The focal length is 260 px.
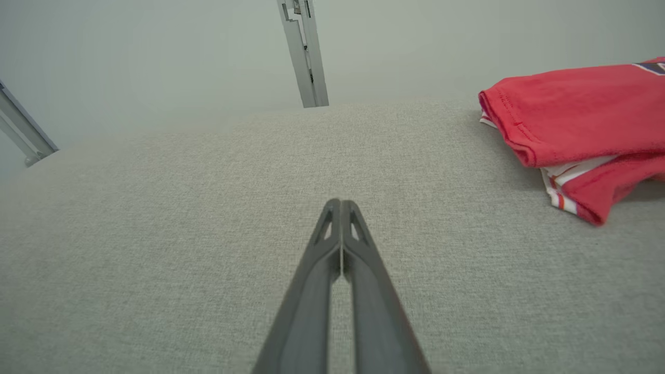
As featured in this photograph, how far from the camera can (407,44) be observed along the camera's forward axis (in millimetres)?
618

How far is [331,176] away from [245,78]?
0.59 m

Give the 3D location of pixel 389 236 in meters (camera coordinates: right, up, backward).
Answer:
(0.043, -0.037, -0.195)

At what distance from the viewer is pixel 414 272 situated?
0.17 metres

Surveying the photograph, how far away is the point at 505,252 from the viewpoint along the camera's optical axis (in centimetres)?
17.2

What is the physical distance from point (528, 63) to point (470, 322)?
727 millimetres

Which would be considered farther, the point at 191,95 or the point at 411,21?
the point at 191,95

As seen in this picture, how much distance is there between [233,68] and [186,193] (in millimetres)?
542

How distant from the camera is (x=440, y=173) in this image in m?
0.24

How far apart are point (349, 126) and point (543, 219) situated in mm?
227

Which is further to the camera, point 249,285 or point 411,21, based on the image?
point 411,21

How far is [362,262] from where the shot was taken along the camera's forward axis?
0.07 metres

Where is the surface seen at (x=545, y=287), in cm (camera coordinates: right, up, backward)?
(13.0, -6.1, -15.2)

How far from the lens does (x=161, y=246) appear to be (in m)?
0.23

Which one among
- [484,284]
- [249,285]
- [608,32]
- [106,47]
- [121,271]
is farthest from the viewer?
[106,47]

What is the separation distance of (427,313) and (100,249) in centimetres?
29.2

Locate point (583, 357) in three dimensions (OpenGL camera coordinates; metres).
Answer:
(0.130, -0.088, -0.125)

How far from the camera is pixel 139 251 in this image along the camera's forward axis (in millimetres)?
225

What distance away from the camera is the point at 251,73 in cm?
69.7

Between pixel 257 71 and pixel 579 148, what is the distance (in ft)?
2.30

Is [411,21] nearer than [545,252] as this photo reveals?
No

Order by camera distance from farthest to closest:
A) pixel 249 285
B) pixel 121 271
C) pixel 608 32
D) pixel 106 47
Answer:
pixel 106 47, pixel 608 32, pixel 121 271, pixel 249 285

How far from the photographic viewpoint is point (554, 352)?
128mm
